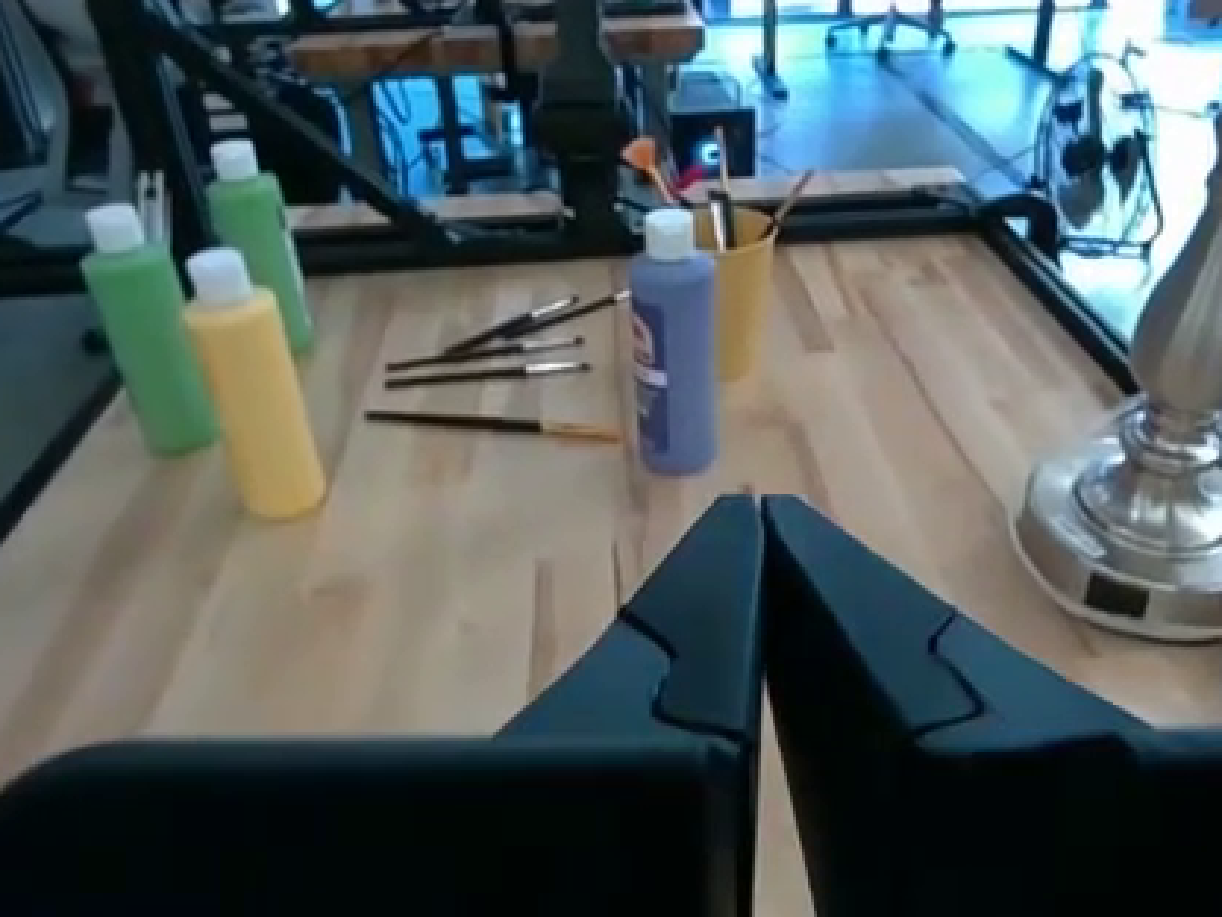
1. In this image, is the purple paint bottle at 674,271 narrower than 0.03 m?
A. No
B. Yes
A. No
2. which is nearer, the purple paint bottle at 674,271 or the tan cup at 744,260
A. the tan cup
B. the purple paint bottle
B. the purple paint bottle
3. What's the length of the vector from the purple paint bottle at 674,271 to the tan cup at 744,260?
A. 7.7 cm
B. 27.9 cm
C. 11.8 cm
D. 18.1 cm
C. 11.8 cm
